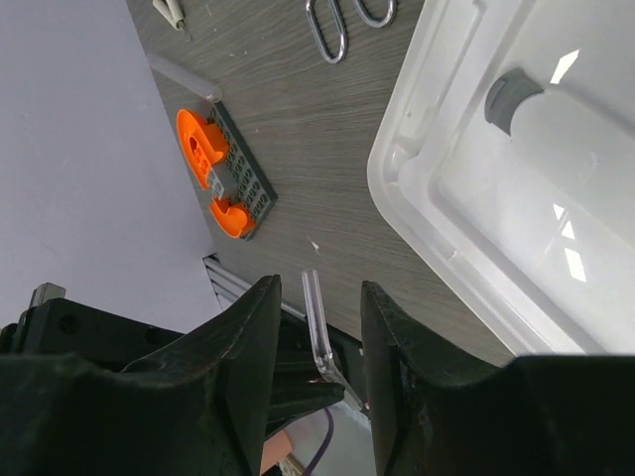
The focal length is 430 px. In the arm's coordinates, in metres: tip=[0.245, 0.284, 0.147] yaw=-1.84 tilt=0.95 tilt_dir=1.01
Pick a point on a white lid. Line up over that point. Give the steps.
White lid: at (571, 218)
Going straight down, the gripper lands at: (530, 180)
Error right in the image ≈ 0.024 m
Error up in the image ≈ -0.011 m
Image right, in the arm's axes = (cos(yaw), sin(yaw)) = (cos(-1.84), sin(-1.84)) = (-0.266, -0.964)
Image up, in the arm's axes = (-sin(yaw), cos(yaw)) = (0.964, -0.266)
Move = error right × image right + error up × image up = 0.024 × (-0.266, -0.964) + (-0.011) × (0.964, -0.266) = (-0.017, -0.020) m
Goal = tip + move = (0.245, 0.284) + (-0.017, -0.020) = (0.228, 0.264) m
Distance to move = √((-0.017)² + (-0.020)²) = 0.026 m
Lined up before the move (within 0.02 m)? 0.026 ≥ 0.02, so no
